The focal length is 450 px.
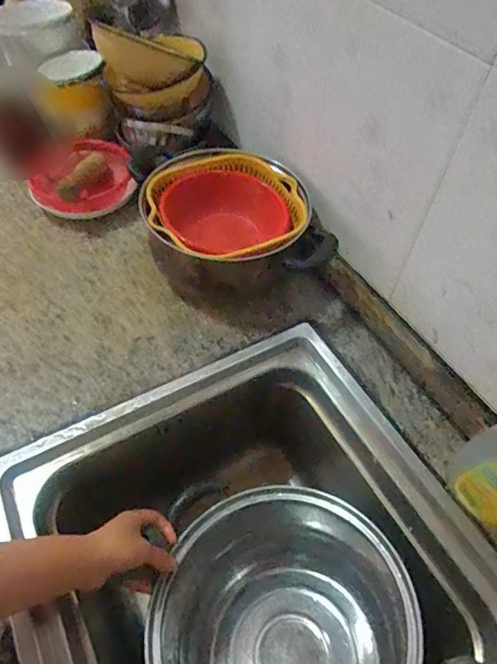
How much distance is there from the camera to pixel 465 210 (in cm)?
46.1

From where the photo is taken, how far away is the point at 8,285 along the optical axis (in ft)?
2.308

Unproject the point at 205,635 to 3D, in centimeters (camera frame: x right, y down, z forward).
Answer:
(-5.3, 37.8, 56.7)

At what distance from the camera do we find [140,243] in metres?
0.748

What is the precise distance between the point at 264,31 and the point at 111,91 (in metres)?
0.266

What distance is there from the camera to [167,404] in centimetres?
57.9

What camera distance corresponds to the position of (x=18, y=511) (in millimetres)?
503

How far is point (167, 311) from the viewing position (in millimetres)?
671

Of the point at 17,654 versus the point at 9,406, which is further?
the point at 9,406

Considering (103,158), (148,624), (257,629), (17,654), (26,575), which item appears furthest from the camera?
(103,158)

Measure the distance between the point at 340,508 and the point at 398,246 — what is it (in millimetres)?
333

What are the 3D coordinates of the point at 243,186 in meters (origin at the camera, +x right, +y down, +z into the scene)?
(-0.007, -0.219, 0.686)

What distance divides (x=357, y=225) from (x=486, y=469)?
1.110 ft

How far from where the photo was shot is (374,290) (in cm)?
63.4

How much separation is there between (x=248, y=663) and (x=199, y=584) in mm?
123

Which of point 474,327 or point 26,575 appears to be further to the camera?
point 474,327

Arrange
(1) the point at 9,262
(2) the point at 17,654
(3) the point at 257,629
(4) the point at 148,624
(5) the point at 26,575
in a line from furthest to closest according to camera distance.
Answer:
(1) the point at 9,262
(3) the point at 257,629
(4) the point at 148,624
(2) the point at 17,654
(5) the point at 26,575

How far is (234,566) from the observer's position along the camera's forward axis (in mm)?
617

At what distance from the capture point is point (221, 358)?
0.615 m

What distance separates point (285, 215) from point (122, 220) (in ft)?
0.927

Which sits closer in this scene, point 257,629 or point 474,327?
point 474,327

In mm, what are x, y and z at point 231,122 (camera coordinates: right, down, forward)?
(-31, -382, 831)

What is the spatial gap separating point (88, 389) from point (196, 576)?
27.9cm
